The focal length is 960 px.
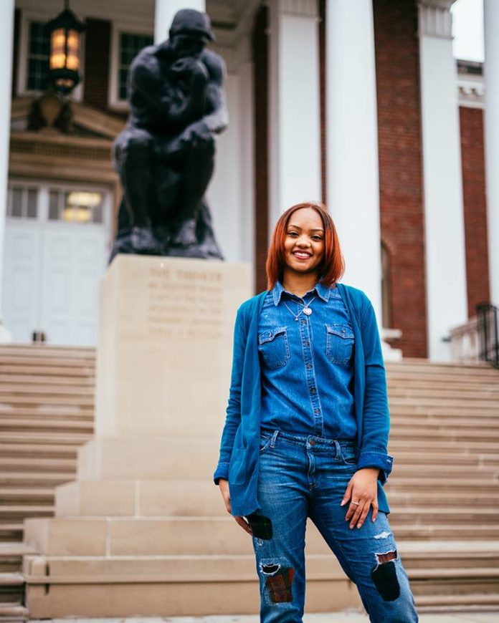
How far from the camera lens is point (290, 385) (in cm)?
299

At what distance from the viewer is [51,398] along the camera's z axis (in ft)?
35.7

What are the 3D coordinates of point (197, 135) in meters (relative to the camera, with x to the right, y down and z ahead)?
(-0.41, -1.40, 7.63)

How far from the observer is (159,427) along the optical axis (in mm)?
7117

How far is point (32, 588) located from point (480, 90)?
63.5 feet

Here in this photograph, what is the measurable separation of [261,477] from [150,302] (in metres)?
4.53

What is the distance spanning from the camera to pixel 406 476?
31.1ft

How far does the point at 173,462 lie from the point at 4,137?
9182 mm

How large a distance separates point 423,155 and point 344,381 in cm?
1798

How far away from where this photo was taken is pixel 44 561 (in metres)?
5.77

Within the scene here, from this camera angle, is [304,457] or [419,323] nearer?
[304,457]

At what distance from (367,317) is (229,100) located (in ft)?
60.7

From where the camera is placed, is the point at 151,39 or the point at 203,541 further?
the point at 151,39

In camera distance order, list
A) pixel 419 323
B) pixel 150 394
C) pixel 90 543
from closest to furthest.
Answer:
pixel 90 543, pixel 150 394, pixel 419 323

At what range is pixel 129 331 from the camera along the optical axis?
7211 mm

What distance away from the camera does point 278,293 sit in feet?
10.3

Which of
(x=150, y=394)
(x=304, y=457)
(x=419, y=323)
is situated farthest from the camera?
(x=419, y=323)

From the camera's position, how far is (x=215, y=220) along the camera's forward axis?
2014 cm

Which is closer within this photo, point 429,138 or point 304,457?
point 304,457

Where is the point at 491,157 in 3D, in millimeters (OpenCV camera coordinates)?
(4182, -2670, 16562)

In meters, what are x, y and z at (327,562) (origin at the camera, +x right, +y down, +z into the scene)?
(0.49, 1.58, 6.04)

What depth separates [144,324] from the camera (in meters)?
7.26

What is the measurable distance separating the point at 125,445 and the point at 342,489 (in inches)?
160
